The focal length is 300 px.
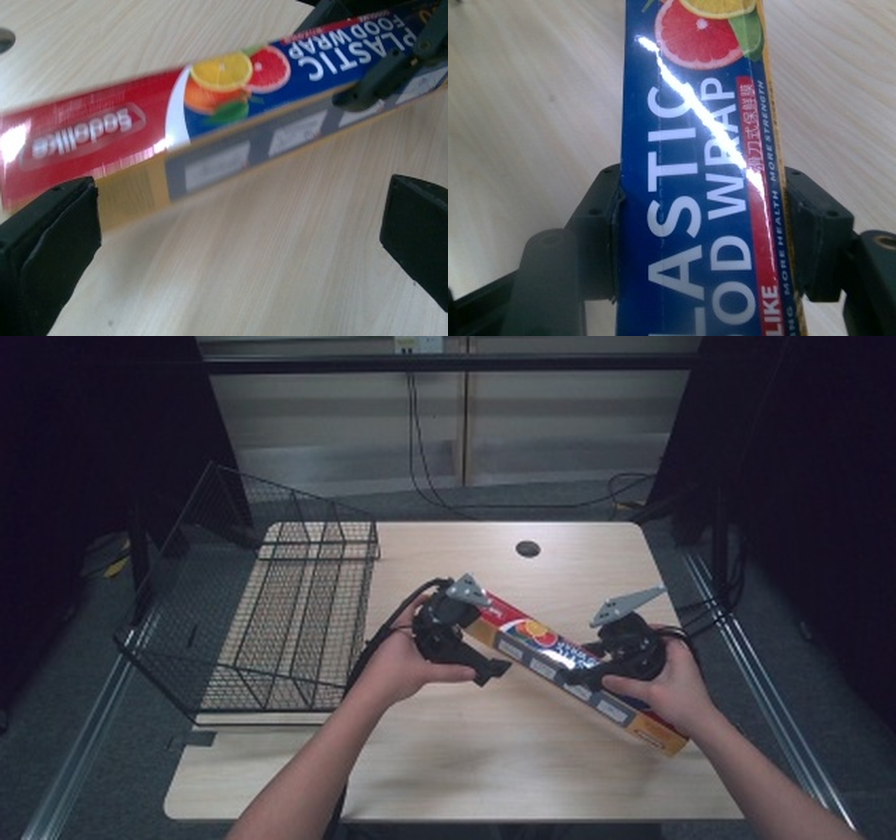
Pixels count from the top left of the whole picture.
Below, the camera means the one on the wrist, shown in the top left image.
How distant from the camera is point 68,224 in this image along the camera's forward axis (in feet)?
0.236

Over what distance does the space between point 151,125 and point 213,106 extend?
3.0 centimetres

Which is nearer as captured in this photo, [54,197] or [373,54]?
[54,197]

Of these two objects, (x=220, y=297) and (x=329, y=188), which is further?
(x=329, y=188)

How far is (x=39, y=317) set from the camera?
6.1 cm

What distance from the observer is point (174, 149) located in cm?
13.8

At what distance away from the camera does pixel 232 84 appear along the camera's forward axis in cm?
15.0

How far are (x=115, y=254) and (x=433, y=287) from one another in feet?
0.675

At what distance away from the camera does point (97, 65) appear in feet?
1.038

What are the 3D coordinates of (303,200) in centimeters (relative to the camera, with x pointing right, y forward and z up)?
(6.7, 26.3, -2.8)

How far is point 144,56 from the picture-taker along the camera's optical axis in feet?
1.076

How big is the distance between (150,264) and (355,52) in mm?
195

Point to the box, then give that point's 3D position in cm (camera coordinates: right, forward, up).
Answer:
[229,92], at (0.2, 14.8, 3.7)

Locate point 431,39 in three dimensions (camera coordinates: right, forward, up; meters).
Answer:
(0.096, 0.144, 0.060)

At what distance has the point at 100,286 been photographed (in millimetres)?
217

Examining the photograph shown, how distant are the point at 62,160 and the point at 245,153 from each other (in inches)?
3.59

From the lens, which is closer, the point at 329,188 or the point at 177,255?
the point at 177,255

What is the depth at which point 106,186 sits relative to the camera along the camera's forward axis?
137mm
